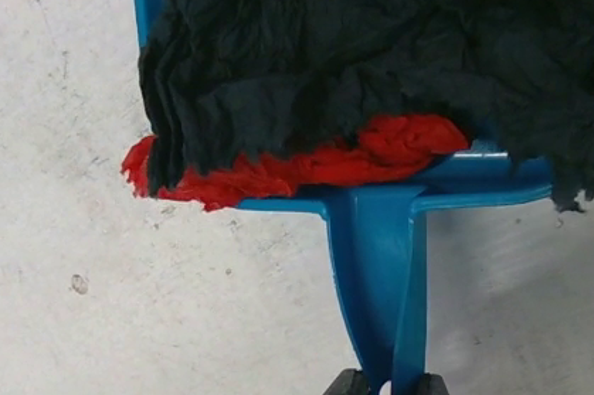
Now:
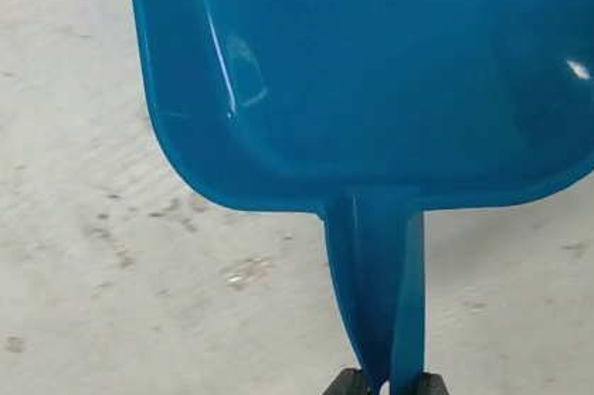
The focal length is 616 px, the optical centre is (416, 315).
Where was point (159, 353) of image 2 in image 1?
[233, 305]
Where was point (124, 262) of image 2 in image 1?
hidden
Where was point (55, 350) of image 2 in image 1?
[120, 293]
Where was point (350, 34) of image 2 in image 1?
out of view
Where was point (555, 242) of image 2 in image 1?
out of view
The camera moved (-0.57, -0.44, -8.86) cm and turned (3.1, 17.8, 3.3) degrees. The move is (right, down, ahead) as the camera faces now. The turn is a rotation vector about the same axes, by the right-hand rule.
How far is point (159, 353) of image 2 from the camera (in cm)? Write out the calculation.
Match in image 1: (233, 305)
Lens distortion: small
With the camera's turn undone = (233, 305) rotated by (-3.1, -17.8, -3.3) degrees = (-5, 358)
Parallax in x = -5 - 159 = -164 px
Pixels from centre = -5 - 416 = -421 px
Depth = (focal length * move right - pixels from centre * move ahead) / parallax = (616 * (-0.57) - (-421) * (-8.86)) / (-164) = (-351.12 - 3730.06) / (-164) = -4081.18 / (-164) = 24.9 cm
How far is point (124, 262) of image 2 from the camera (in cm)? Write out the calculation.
Match in image 1: hidden, so can't triangulate
Estimated depth ~ 23.9 cm
